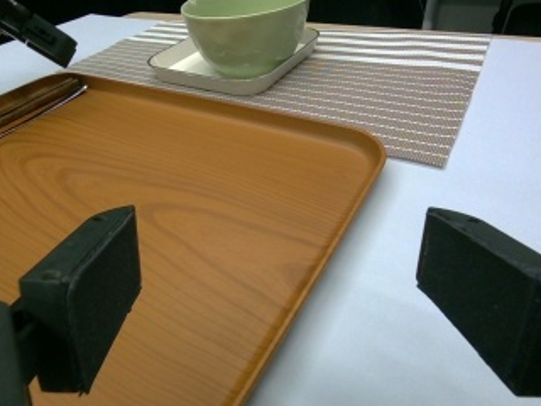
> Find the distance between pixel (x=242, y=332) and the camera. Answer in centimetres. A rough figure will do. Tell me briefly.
16 cm.
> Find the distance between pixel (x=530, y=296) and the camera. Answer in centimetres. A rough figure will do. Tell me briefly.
7 cm.
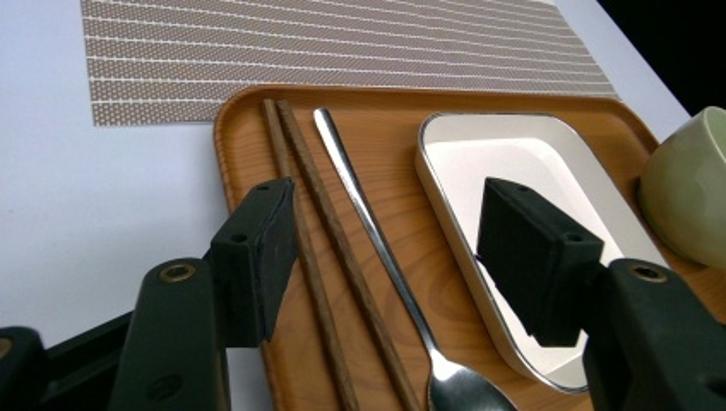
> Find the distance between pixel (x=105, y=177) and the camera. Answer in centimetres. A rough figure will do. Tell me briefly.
14 cm.
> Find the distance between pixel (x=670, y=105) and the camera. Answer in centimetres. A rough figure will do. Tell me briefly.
44 cm.
